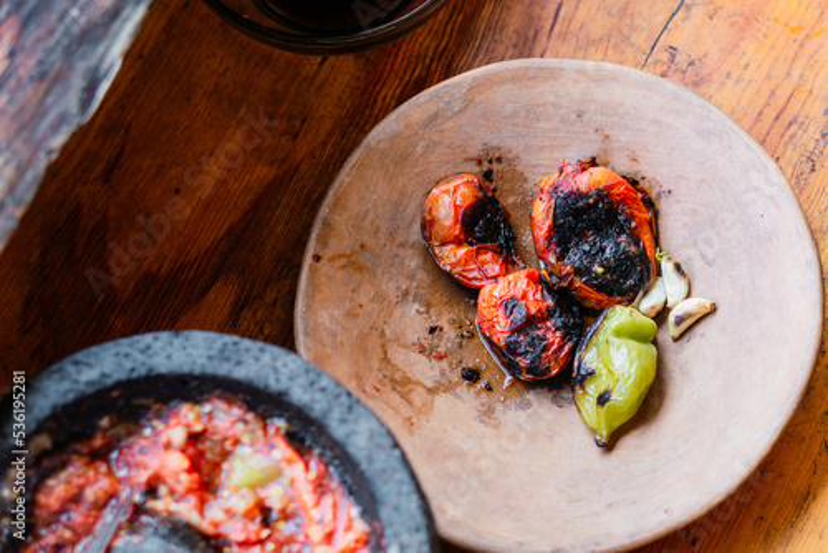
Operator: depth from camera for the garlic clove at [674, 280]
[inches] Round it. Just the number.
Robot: 18
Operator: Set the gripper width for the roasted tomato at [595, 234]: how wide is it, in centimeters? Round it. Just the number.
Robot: 5
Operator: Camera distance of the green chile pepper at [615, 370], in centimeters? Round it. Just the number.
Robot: 44
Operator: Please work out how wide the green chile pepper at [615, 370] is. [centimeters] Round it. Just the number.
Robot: 3
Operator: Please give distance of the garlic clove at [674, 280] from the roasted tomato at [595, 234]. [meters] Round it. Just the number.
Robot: 0.04
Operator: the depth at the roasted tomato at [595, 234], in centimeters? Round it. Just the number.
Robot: 47
